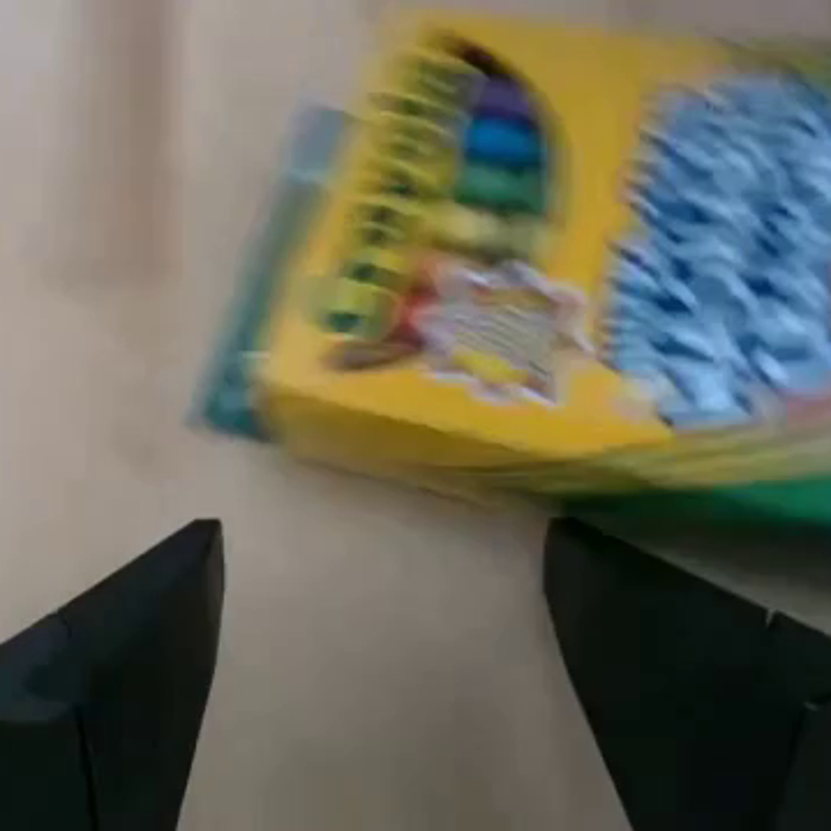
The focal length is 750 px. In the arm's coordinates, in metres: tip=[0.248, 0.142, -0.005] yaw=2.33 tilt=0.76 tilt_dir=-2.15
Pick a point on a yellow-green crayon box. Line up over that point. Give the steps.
Yellow-green crayon box: pixel (663, 278)
Spot straight below the gripper: (391, 557)
Gap right in the picture ≈ 0.040 m
Gap up in the picture ≈ 0.032 m
Picture right, in the arm's axes = (cos(yaw), sin(yaw)) = (cos(2.33), sin(2.33)) = (-0.688, 0.725)
Picture up, in the arm's axes = (-sin(yaw), cos(yaw)) = (-0.725, -0.688)
Move = gap right × picture right + gap up × picture up = 0.040 × (-0.688, 0.725) + 0.032 × (-0.725, -0.688) = (-0.051, 0.007) m
New position = tip + move = (0.248, 0.142) + (-0.051, 0.007) = (0.197, 0.149) m
Length of the move = √((-0.051)² + 0.007²) = 0.051 m
Lined up to begin with (within 0.02 m)? 0.051 ≥ 0.02, so no
